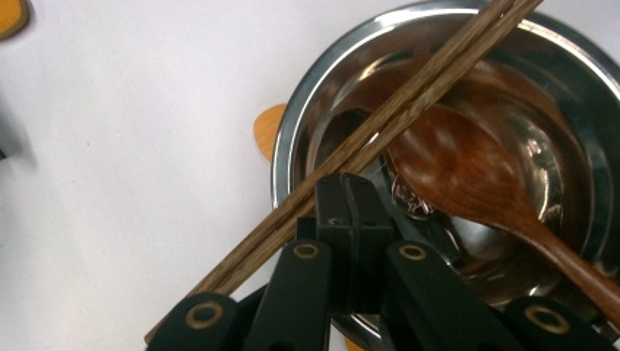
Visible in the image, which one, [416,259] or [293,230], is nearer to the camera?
[416,259]

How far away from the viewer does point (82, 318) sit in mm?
163

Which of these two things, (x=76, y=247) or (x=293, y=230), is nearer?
(x=293, y=230)

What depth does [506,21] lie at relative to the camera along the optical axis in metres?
0.12

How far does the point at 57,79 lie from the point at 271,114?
12.8cm

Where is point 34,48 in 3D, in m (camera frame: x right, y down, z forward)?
(-0.161, -0.074, 0.185)

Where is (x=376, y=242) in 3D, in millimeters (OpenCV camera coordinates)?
(16, 16, 75)

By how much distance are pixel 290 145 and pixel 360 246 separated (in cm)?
5.4

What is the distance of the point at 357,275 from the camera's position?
7.6cm

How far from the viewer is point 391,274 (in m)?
0.07

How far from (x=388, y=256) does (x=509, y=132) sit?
10.8cm

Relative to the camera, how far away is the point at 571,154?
5.06 inches

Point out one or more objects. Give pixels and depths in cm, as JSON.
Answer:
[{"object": "wooden spoon", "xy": [468, 176], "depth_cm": 13.6}, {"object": "steel bowl", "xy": [307, 125], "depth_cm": 12.1}]

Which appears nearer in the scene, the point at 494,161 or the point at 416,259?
the point at 416,259

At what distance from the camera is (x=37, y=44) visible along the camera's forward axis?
186mm

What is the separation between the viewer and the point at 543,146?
0.14 meters

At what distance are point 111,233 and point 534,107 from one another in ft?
0.69

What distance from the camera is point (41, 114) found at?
179 mm
